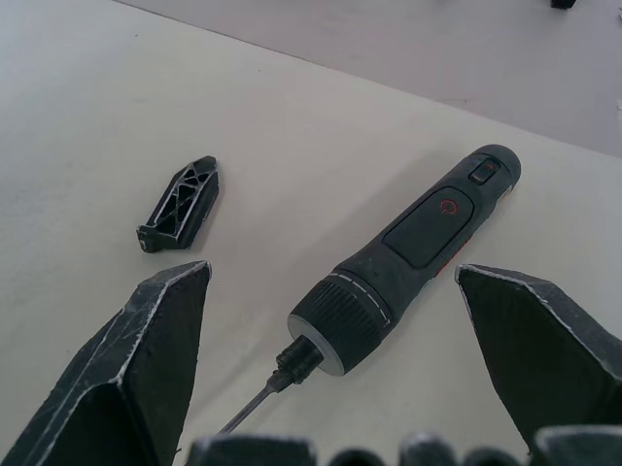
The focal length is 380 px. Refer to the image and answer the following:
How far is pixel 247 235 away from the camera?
228 mm

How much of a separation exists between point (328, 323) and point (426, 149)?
0.564 feet

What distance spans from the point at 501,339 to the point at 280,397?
124mm

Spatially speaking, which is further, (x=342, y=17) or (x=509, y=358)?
(x=342, y=17)

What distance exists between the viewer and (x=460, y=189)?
0.21 metres

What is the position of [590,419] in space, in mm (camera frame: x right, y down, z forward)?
(45, 31, 61)

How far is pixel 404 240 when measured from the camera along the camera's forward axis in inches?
7.62

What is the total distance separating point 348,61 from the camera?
1.116 ft

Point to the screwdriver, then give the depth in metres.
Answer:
(404,263), 0.185 metres

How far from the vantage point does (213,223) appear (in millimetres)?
232

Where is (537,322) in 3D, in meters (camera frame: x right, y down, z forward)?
(0.042, 0.018, 0.071)

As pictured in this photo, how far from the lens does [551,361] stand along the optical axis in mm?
68

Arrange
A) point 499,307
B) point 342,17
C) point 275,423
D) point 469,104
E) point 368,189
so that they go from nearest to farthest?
1. point 499,307
2. point 275,423
3. point 368,189
4. point 469,104
5. point 342,17

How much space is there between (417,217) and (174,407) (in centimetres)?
15.9

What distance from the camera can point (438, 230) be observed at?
0.20 meters

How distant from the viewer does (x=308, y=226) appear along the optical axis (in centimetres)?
23.5

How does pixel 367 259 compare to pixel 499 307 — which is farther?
pixel 367 259
